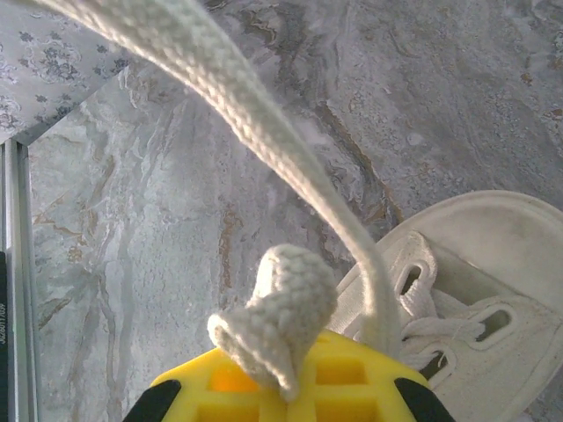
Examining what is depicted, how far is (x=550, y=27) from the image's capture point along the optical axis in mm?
242

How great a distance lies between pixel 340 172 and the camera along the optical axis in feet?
0.854

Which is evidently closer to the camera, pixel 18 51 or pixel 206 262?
pixel 206 262

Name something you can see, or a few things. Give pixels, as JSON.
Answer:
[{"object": "long strand", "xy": [220, 83]}]

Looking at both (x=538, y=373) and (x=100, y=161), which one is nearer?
(x=538, y=373)

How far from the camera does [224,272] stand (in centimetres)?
26.4

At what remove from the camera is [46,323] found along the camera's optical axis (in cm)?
31.7

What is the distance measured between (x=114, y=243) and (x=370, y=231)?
239mm

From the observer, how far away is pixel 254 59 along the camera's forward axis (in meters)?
0.359

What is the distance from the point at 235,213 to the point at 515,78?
22.6 cm

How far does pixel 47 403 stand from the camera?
0.278m

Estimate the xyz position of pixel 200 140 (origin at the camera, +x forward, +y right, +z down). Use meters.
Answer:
(0.339, -0.082, -0.070)

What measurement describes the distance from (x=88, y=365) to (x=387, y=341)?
0.285 meters

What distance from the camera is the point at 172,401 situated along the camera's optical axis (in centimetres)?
5.8

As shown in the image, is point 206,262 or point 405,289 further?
point 206,262

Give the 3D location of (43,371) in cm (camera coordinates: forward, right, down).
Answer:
(29.4, -20.7, 13.9)

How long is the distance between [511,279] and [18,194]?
0.525 meters

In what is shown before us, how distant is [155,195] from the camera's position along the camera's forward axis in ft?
1.087
